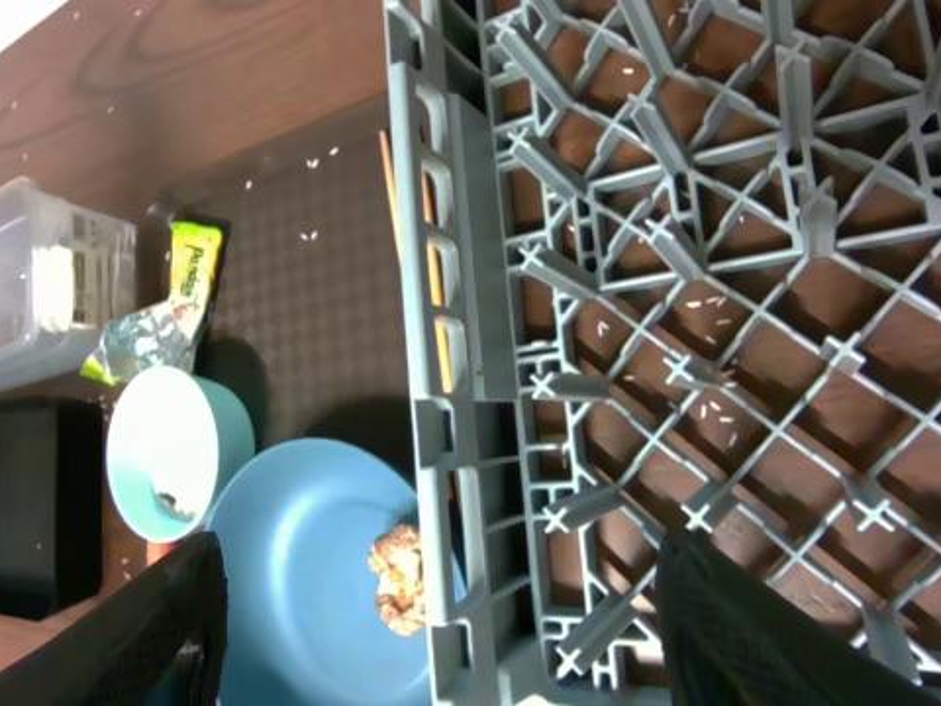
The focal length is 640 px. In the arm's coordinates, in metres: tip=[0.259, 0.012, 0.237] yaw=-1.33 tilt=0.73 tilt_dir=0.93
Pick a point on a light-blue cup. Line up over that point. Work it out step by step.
Light-blue cup: at (181, 428)
Where the gripper would land: (698, 473)
Offset right in the image ≈ -0.357 m
Offset up in the image ≈ 0.018 m
Image right, in the arm's axes = (cos(yaw), sin(yaw)) = (cos(-1.33), sin(-1.33)) = (0.238, -0.971)
Image up, in the arm's axes = (-sin(yaw), cos(yaw)) = (0.971, 0.238)
Move = offset right × image right + offset up × image up = -0.357 × (0.238, -0.971) + 0.018 × (0.971, 0.238) = (-0.067, 0.351) m
Target = tip + move = (0.259, 0.012) + (-0.067, 0.351) = (0.192, 0.363) m
Distance to move = √((-0.067)² + 0.351²) = 0.357 m
Lined up to begin with (within 0.02 m)? 0.357 ≥ 0.02, so no
